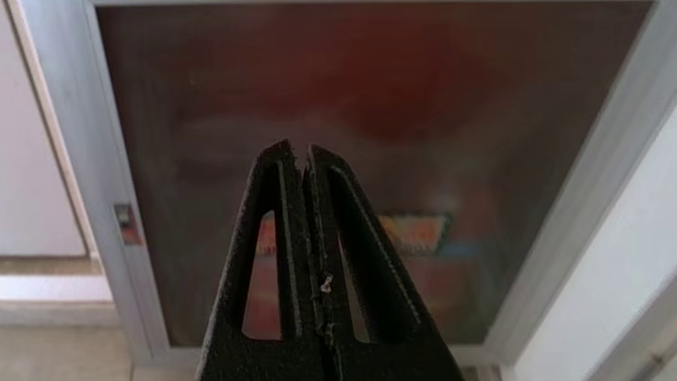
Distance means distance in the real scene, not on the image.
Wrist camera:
<question>Could you work out the distance between the spot at pixel column 440, row 89 and the spot at pixel column 160, row 74?</question>
<answer>312mm</answer>
<question>What's the camera depth reading for the spot at pixel column 449, row 159?</question>
<answer>777mm</answer>
<question>camera to the spot at pixel column 160, row 74 distance pls</question>
<answer>638mm</answer>
<question>Give me the depth of the spot at pixel column 461, row 320.</question>
<answer>1059mm</answer>
<question>So is the spot at pixel column 466, row 320 further from the camera than 2000mm, would you say?</question>
<answer>Nope</answer>
<question>What's the camera's distance to the spot at pixel column 112, row 25?</question>
<answer>588mm</answer>
<question>Could you estimate how far the spot at pixel column 603, row 1 is from the camera?</question>
<answer>634mm</answer>
